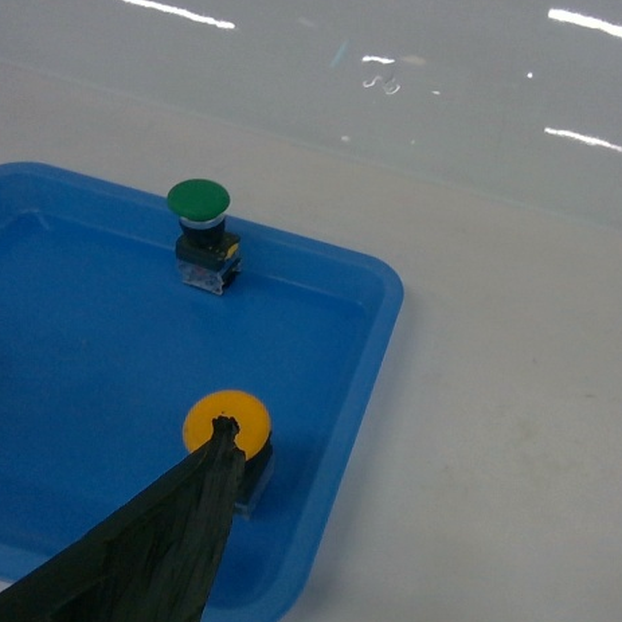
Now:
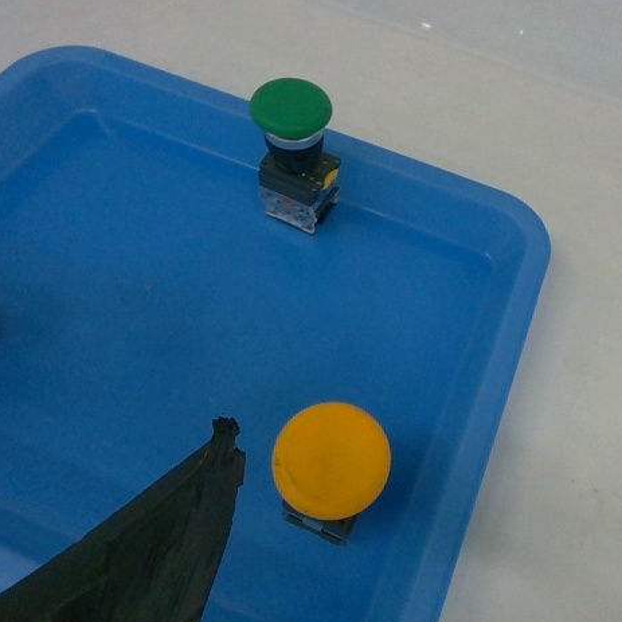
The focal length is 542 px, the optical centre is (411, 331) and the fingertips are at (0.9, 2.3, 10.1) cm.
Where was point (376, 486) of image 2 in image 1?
[259, 443]
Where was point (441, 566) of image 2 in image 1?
[317, 517]
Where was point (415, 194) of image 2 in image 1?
[302, 260]
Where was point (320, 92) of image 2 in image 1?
[220, 186]
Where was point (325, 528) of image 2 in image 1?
[236, 502]
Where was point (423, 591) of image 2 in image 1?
[304, 536]
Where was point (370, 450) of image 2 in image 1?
[255, 419]
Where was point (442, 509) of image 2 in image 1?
[319, 478]
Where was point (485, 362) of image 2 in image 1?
[352, 375]
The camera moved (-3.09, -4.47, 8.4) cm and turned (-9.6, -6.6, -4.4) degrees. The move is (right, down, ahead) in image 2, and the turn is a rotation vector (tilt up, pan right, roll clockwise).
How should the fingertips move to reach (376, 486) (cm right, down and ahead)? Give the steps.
Same point in image 1: (259, 443)
Lens distortion: small
Without the rotation = (259, 443) rotated by (9.6, 6.6, 4.4) degrees = (322, 340)
Disparity in y = 340 - 486 = -146 px
Pixels from centre = 340 - 331 = 9 px
Depth = (focal length × move down - pixels from centre × move ahead) / disparity = (542 × (-4.47) - 9 × 8.4) / (-146) = (-2422.74 - 75.6) / (-146) = -2498.34 / (-146) = 17.1 cm
Right of the camera = (x - centre x) × depth / focal length = (376 - 411) × 17.1 / 542 = -1.1 cm
Down from the camera = (y - centre y) × depth / focal length = (486 - 331) × 17.1 / 542 = 4.9 cm
From the fingertips = (right, down, depth) - fingertips = (-1.1, 4.9, 17.1) - (0.9, 2.3, 10.1) = (-2.0, 2.6, 7.0) cm
If I closed now, would that point be between the fingertips? no
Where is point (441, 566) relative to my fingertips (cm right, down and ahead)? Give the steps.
Same point in image 1: (317, 517)
Lens distortion: small
Without the rotation = (317, 517) rotated by (9.6, 6.6, 4.4) degrees = (373, 413)
Disparity in y = 413 - 566 = -153 px
Pixels from centre = 413 - 331 = 82 px
Depth = (focal length × move down - pixels from centre × move ahead) / disparity = (542 × (-4.47) - 82 × 8.4) / (-153) = (-2422.74 - 688.8) / (-153) = -3111.54 / (-153) = 20.3 cm
Right of the camera = (x - centre x) × depth / focal length = (441 - 411) × 20.3 / 542 = 1.1 cm
Down from the camera = (y - centre y) × depth / focal length = (566 - 331) × 20.3 / 542 = 8.8 cm
From the fingertips = (right, down, depth) - fingertips = (1.1, 8.8, 20.3) - (0.9, 2.3, 10.1) = (0.2, 6.5, 10.2) cm
If I closed now, would that point be between the fingertips? no
